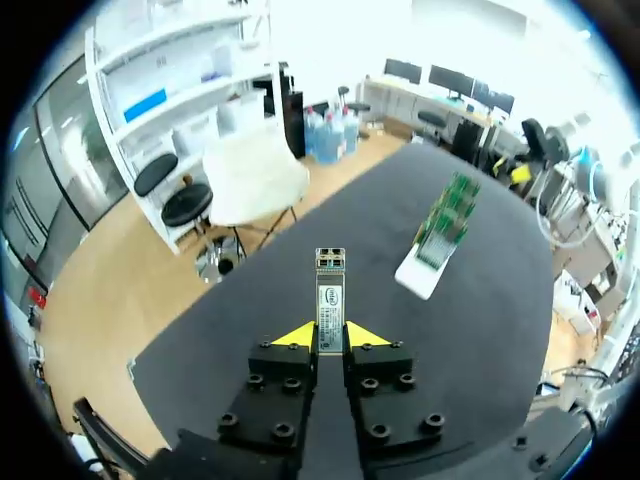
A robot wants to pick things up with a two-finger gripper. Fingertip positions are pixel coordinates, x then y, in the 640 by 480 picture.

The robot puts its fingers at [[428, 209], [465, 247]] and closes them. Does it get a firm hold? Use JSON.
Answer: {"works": true}

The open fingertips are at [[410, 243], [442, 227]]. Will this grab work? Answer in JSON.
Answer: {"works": false, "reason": "finger_hits_object"}

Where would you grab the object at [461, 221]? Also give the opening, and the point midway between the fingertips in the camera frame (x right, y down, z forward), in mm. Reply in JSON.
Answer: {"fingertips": [[426, 213], [460, 246]], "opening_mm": 76, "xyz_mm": [171, -23, 284]}

